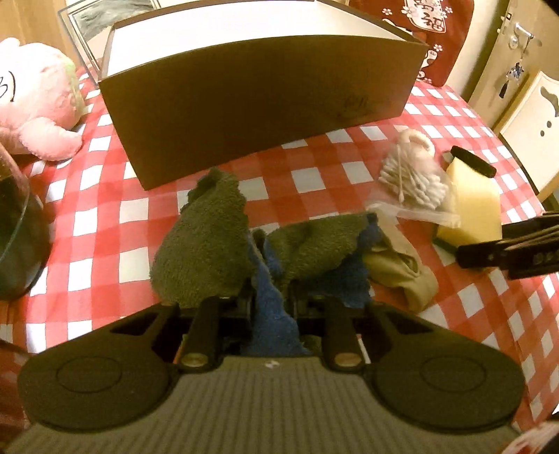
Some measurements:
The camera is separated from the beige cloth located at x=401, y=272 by 175 millimeters.
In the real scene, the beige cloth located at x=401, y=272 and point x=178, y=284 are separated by 154 millimeters, point to point.
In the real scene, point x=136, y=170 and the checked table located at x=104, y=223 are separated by 58 millimeters, point to point.
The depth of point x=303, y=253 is 154 millimeters.
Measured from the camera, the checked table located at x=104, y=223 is 203 millimeters away.
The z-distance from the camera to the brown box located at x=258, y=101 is 203 millimeters.
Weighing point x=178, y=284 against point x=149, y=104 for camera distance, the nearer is point x=178, y=284.
